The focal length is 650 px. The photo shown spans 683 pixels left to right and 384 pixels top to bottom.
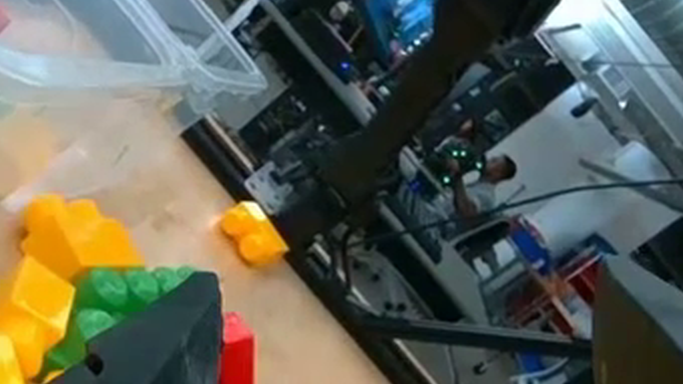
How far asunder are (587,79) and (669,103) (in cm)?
59.5

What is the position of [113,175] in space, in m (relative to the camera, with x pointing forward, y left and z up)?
(0.478, 0.172, 0.012)

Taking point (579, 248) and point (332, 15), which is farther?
point (579, 248)

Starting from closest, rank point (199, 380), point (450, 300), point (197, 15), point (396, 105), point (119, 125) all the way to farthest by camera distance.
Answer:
point (199, 380)
point (119, 125)
point (197, 15)
point (396, 105)
point (450, 300)

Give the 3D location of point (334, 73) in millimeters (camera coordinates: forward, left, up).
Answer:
(1390, 18, 251)

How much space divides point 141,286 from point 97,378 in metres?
0.316

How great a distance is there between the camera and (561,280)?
16.509 ft

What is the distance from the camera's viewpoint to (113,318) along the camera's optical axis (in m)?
0.344

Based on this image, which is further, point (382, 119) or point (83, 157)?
point (382, 119)

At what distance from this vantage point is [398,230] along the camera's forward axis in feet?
4.239

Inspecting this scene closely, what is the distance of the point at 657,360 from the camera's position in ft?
0.251

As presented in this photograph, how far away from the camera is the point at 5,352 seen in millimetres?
259

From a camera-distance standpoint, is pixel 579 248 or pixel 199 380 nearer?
pixel 199 380

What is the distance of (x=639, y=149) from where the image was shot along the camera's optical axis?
4919 mm

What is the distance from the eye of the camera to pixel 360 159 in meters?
0.729

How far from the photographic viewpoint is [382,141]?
0.706 meters

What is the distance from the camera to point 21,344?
0.274 meters

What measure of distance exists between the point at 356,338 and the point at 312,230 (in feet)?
0.478

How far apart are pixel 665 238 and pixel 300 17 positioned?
4.305 metres

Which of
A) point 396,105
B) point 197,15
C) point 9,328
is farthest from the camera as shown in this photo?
point 396,105

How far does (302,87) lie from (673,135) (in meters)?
4.408

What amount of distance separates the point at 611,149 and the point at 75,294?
5065 millimetres

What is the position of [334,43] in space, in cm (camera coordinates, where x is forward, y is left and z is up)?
(140.1, 1.8, 31.7)
